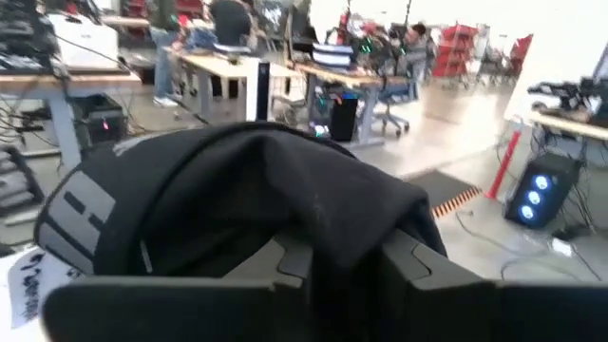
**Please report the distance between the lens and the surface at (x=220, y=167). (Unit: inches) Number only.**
3.8

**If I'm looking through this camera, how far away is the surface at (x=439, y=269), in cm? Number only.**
6.1

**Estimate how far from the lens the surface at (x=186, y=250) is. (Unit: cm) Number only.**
10.3

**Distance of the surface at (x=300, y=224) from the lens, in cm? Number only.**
8.4

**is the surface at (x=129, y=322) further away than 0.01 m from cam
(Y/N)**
Y

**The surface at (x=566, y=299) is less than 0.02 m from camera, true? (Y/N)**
N

